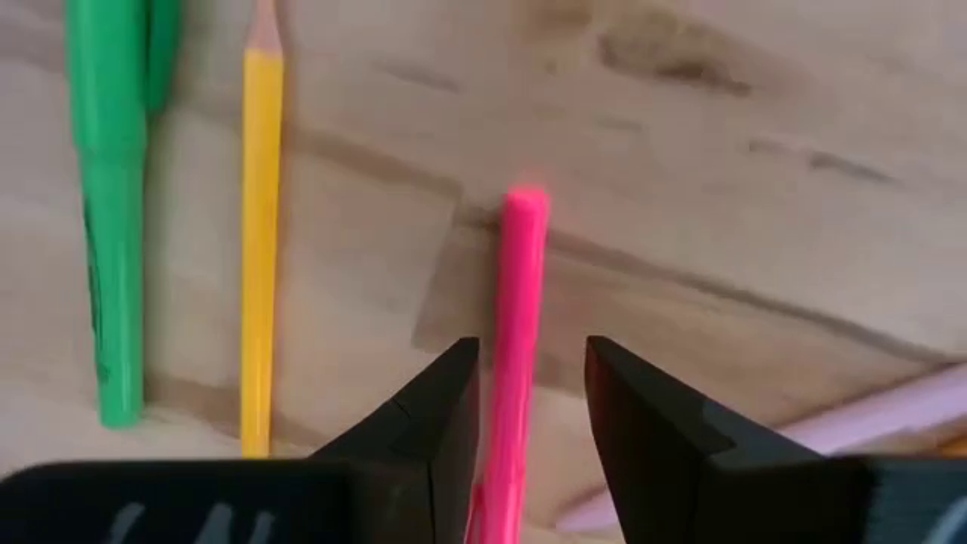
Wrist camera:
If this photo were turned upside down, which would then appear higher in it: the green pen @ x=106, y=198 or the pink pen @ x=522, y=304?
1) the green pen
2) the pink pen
2)

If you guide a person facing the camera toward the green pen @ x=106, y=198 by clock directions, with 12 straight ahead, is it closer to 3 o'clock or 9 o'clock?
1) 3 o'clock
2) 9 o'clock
1)

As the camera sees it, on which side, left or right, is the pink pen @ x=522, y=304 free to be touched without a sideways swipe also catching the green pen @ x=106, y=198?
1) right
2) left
1)

